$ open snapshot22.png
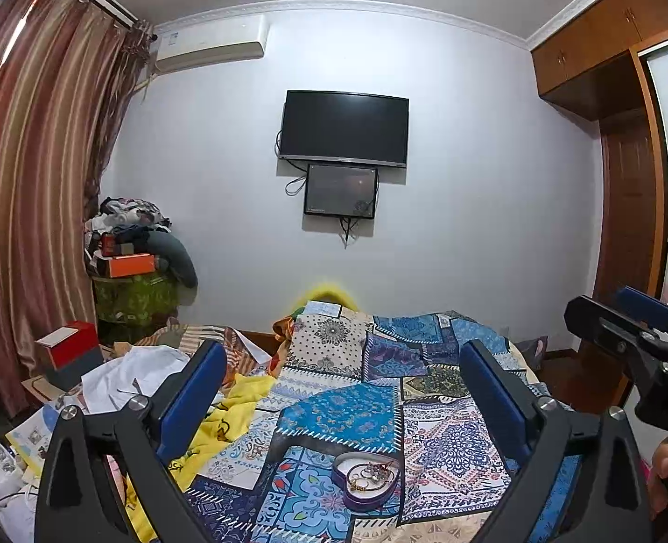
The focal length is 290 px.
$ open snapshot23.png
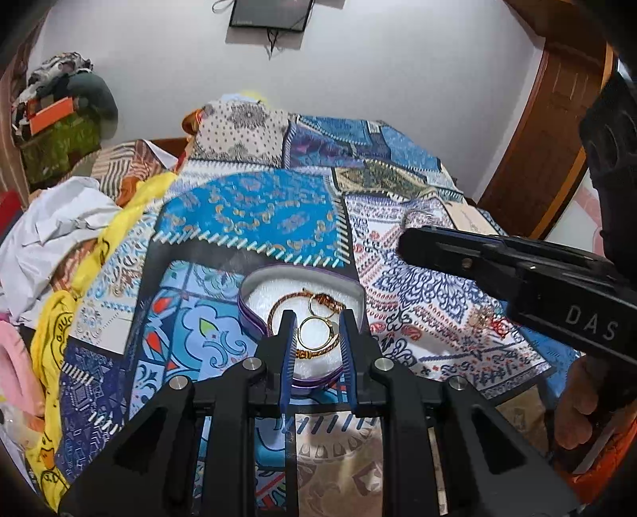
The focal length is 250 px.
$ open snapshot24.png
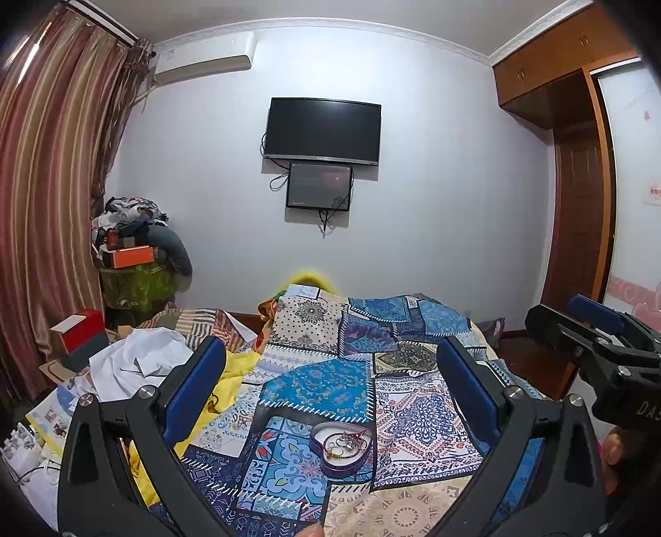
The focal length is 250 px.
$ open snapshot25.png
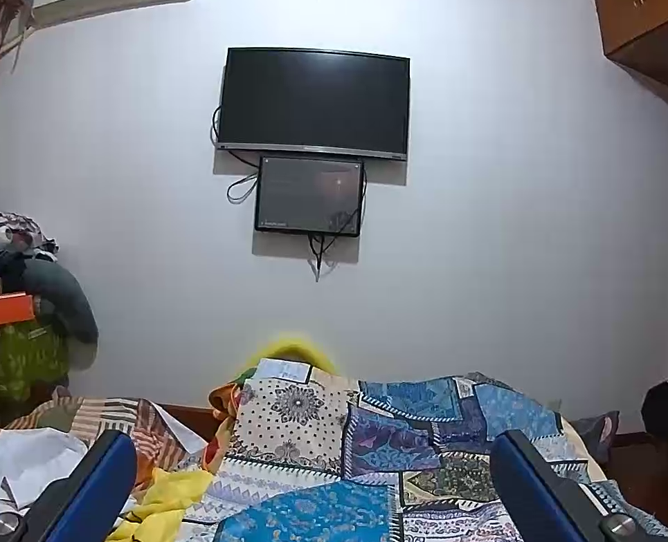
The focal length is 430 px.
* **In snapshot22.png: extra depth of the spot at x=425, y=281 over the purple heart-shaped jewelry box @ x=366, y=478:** 4.5 ft.
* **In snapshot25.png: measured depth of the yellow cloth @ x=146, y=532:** 1.5 ft.
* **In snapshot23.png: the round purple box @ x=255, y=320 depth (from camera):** 0.5 ft.
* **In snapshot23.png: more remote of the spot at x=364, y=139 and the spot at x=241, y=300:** The spot at x=364, y=139.
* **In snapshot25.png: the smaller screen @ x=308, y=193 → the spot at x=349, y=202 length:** 0.5 ft.
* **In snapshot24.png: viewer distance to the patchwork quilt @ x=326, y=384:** 1.6 ft.
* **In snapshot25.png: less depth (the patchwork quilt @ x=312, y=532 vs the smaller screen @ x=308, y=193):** The patchwork quilt.
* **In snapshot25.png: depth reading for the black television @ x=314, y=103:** 5.1 ft.
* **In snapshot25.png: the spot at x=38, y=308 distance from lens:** 4.3 ft.
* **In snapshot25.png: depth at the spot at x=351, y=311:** 5.5 ft.
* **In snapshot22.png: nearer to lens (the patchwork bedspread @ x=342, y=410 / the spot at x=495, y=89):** The patchwork bedspread @ x=342, y=410.
